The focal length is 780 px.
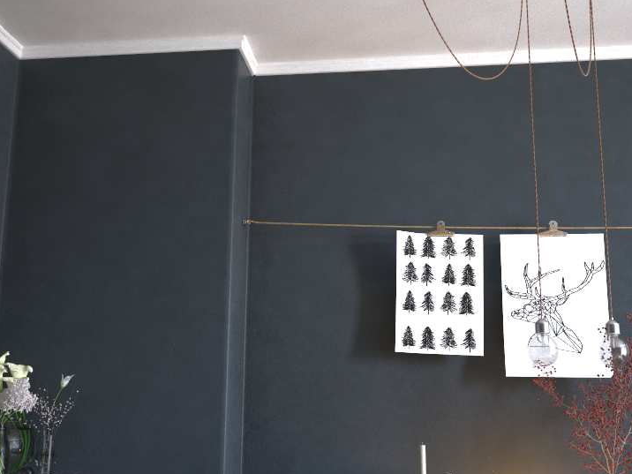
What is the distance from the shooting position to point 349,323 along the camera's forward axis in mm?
3665

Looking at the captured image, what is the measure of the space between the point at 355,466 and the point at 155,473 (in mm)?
884

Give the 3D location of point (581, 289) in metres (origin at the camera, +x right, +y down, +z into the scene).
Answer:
(1.18, 0.23, 3.47)

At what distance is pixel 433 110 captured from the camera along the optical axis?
3.85 m

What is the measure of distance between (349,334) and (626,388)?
4.02 feet

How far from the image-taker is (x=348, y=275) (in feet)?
12.2

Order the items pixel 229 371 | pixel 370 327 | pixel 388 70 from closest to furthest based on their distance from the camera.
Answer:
pixel 229 371 < pixel 370 327 < pixel 388 70

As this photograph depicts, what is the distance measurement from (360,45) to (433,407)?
1746mm

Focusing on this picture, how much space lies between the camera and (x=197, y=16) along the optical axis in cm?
355

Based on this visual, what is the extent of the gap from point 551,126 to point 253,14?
1496mm

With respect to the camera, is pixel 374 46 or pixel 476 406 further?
pixel 374 46

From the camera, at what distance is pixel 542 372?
338cm

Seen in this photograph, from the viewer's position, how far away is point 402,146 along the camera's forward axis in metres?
3.83

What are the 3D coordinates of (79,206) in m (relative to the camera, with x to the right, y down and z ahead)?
(-1.10, -0.14, 3.66)

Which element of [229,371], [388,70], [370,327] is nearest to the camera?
[229,371]

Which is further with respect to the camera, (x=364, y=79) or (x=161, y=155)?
(x=364, y=79)

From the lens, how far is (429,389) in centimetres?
355

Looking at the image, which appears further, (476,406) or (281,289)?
(281,289)

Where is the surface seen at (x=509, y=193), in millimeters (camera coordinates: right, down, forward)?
(918, -204, 3709)

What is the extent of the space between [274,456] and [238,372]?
420 millimetres

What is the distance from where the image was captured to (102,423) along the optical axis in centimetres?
340

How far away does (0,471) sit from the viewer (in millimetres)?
2994

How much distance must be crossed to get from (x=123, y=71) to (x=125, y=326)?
4.04ft
